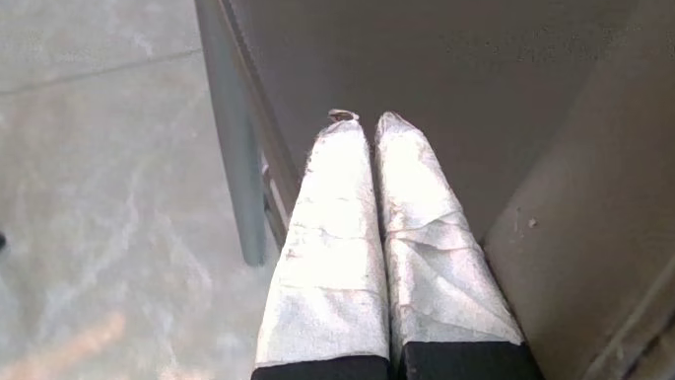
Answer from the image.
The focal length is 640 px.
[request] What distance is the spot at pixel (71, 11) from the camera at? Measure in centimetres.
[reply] I'd estimate 112.6 centimetres.
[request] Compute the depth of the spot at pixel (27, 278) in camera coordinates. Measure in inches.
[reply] Roughly 33.0 inches from the viewpoint.
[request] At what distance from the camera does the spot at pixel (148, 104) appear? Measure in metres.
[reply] Looks like 1.005 metres.
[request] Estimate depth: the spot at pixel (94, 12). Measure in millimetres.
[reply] About 1126 millimetres.
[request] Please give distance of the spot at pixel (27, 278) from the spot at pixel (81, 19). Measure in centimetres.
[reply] About 50.7 centimetres.
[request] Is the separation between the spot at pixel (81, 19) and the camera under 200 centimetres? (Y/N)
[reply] Y
